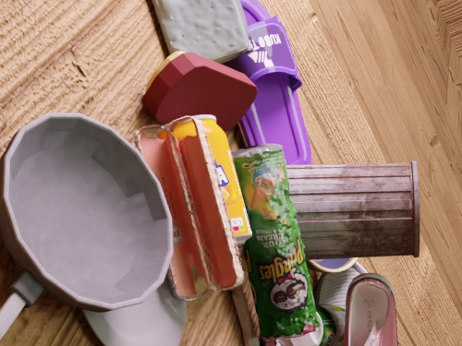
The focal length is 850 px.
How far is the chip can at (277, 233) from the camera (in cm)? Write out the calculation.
Edge pixels: (255, 146), (292, 338)
Actual size across the line of sight ≈ 22.7 cm
Apparent size = √((292 - 255)² + (338 - 146)²) = 196 px
Distance from the camera = focal length × actual size / apparent size = 850 × 22.7 / 196 = 98.4 cm
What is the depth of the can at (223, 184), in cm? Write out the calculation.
Edge pixels: (179, 118), (252, 235)
Actual size across the line of sight ≈ 15.0 cm
Apparent size = √((252 - 179)² + (235 - 118)²) = 138 px
Distance from the camera = focal length × actual size / apparent size = 850 × 15.0 / 138 = 92.4 cm
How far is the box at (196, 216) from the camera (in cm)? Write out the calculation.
Edge pixels: (177, 118), (221, 291)
Actual size across the line of sight ≈ 18.2 cm
Apparent size = √((221 - 177)² + (291 - 118)²) = 179 px
Distance from the camera = focal length × actual size / apparent size = 850 × 18.2 / 179 = 86.4 cm
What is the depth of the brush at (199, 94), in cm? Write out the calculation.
Edge pixels: (145, 92), (257, 92)
Actual size across the line of sight ≈ 13.0 cm
Apparent size = 257 - 145 = 112 px
Distance from the camera = focal length × actual size / apparent size = 850 × 13.0 / 112 = 98.7 cm
